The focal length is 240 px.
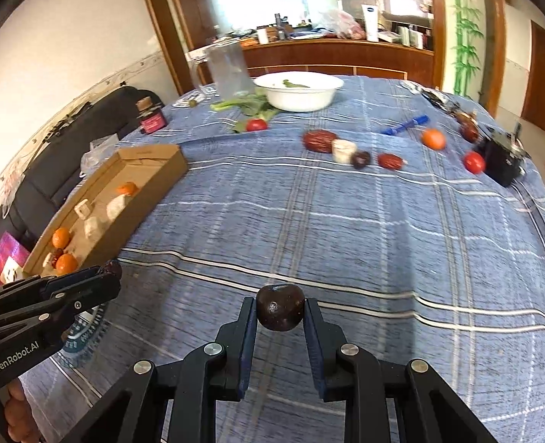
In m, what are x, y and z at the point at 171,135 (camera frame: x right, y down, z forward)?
(-0.204, -0.177, 0.423)

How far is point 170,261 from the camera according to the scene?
20.9 centimetres

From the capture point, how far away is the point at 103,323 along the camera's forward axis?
6.77 inches

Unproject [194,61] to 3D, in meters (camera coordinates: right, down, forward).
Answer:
(-0.167, -0.349, 0.399)

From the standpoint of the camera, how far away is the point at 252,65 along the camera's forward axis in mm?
917

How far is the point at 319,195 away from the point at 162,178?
193 mm

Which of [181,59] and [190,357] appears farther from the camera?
[181,59]

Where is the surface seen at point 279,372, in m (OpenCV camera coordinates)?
(0.004, 0.097, 0.129)

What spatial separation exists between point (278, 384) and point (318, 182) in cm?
19.6

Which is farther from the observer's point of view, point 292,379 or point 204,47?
point 204,47

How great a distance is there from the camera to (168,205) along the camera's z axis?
270mm

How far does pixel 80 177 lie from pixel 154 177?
40.74 inches

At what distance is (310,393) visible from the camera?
0.379 feet

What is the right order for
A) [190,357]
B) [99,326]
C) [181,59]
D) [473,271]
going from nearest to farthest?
[190,357]
[473,271]
[99,326]
[181,59]

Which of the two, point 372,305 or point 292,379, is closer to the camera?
point 292,379

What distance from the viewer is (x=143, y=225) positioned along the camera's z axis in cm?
25.5

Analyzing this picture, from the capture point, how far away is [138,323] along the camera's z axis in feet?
0.55

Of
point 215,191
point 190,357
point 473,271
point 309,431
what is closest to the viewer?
point 190,357

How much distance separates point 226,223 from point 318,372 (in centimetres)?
17.8

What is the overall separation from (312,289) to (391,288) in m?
0.06

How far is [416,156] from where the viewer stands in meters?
0.24

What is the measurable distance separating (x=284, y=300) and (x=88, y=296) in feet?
0.41

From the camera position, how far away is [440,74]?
1.899ft
